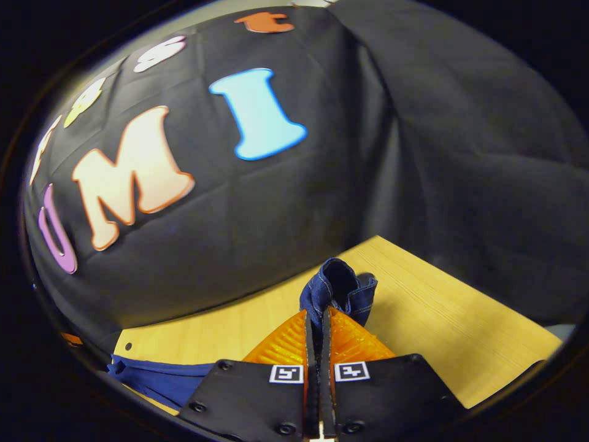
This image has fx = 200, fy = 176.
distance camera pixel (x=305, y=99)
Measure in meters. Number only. 0.414
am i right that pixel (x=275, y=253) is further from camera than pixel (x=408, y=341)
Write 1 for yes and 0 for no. 1
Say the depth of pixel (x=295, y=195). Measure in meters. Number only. 0.465
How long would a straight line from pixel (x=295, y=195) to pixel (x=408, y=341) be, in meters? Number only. 0.413
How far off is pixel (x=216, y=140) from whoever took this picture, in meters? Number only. 0.386
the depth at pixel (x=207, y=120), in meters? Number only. 0.365
